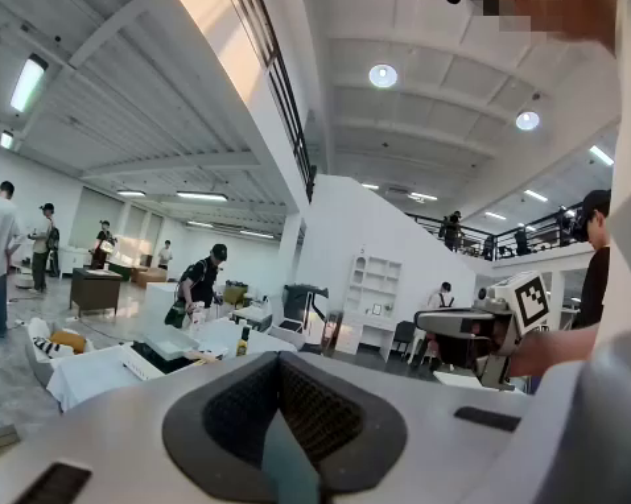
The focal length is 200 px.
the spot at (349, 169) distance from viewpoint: 7.91 m.
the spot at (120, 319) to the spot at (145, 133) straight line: 3.15 m.
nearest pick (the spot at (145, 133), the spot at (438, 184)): The spot at (145, 133).
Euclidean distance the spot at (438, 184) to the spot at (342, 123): 4.75 m.
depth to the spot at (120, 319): 2.38 m.
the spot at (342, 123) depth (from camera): 5.76 m.
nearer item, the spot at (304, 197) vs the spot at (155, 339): The spot at (155, 339).
